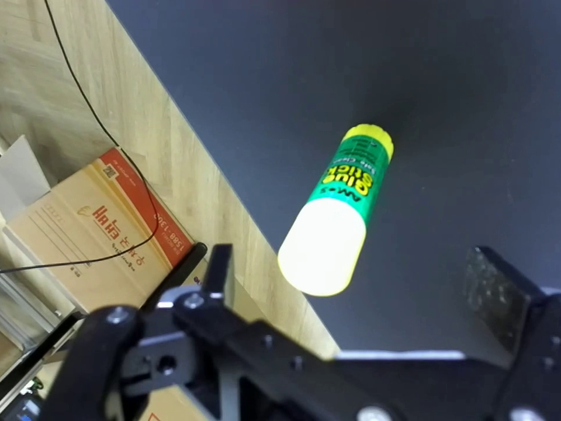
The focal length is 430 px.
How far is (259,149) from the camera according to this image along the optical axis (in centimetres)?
28.0

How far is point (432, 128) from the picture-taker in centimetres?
23.6

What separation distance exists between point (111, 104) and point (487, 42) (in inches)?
48.12

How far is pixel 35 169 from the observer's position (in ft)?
3.70

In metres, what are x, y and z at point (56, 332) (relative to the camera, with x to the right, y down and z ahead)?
(-0.884, 0.482, 1.675)

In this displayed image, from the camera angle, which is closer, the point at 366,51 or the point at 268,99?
the point at 366,51

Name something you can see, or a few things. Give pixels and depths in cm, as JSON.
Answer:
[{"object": "cardboard box", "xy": [100, 228], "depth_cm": 118.9}]

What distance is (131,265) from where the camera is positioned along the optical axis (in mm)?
1234

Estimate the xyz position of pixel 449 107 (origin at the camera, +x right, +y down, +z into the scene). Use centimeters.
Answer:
(8.8, -5.4, 22.7)

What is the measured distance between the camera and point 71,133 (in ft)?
4.49

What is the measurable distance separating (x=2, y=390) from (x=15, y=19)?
111.3 cm

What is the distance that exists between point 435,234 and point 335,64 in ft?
0.40

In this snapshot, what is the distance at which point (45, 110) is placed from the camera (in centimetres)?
135.9

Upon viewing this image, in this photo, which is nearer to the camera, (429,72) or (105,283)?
(429,72)

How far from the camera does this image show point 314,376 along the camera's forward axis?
3.19 inches

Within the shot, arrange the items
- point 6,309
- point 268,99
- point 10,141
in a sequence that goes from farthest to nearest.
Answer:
point 6,309
point 10,141
point 268,99

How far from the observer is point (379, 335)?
1.114 ft

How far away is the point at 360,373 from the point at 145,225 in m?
1.30
